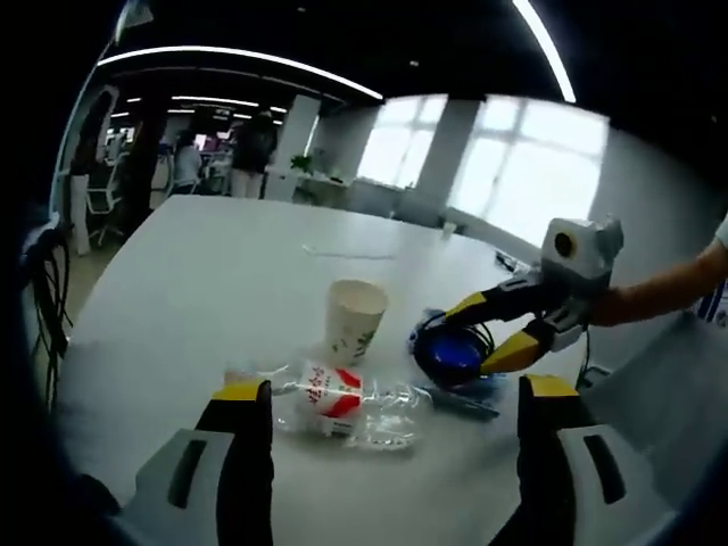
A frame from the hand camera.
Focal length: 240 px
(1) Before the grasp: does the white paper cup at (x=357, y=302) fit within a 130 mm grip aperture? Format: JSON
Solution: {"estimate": true}
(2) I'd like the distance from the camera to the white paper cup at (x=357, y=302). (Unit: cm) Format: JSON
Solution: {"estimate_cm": 28.5}
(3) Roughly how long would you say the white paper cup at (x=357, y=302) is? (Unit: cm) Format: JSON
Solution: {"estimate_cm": 9.9}
